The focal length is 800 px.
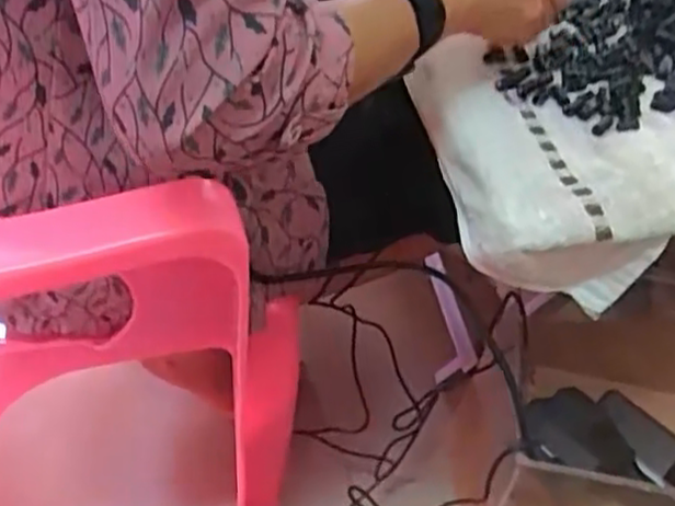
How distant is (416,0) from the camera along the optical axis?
523 mm

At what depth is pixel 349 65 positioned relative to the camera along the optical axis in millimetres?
462

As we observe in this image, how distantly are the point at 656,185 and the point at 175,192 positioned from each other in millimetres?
319

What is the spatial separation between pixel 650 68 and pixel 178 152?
1.388 feet

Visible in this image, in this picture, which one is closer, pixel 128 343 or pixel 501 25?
pixel 501 25

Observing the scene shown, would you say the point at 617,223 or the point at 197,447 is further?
the point at 197,447

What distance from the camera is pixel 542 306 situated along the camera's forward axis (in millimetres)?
946

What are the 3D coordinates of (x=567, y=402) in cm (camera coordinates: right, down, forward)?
(18.6, 12.0, 67.2)

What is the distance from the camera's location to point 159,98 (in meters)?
0.397

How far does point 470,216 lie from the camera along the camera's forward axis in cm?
55.2

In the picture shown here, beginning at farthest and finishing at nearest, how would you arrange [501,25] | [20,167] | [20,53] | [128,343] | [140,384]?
[140,384] > [128,343] > [501,25] > [20,167] > [20,53]

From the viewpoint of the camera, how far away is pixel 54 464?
2.878ft

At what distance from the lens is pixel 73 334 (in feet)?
2.102

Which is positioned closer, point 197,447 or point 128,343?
point 128,343

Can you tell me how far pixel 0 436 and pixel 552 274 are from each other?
622 millimetres

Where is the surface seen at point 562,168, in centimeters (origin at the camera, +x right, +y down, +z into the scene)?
(15.5, -5.9, 56.0)

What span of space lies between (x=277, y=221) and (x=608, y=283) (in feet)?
0.824

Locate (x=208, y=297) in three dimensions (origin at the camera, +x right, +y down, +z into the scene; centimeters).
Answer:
(-9.3, 3.2, 57.8)

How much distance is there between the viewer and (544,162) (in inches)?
22.13

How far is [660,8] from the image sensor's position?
2.282 feet

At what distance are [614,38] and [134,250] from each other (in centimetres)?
44.3

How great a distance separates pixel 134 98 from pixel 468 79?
0.312m

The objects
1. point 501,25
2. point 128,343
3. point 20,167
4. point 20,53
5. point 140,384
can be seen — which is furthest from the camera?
point 140,384
